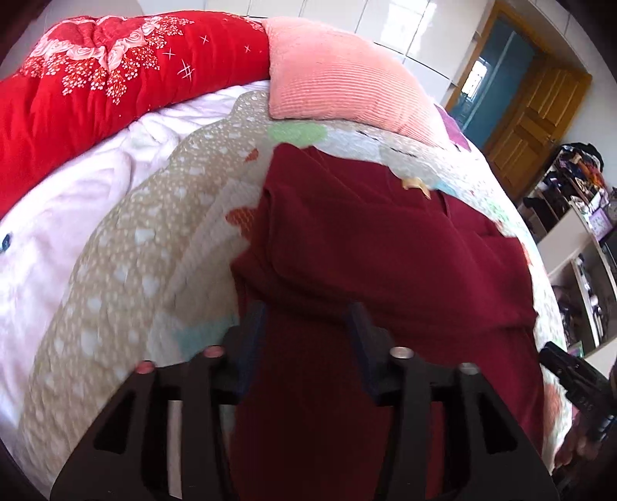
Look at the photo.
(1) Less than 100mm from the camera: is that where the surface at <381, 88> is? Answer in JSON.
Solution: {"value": false}
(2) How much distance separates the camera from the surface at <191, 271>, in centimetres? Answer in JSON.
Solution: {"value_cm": 16.0}
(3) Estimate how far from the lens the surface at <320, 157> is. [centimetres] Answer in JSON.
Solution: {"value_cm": 25.4}
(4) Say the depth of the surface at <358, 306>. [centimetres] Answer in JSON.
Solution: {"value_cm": 10.7}
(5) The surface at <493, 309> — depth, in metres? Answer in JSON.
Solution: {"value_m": 0.180}
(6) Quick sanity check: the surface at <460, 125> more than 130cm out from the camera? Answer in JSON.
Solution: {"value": true}
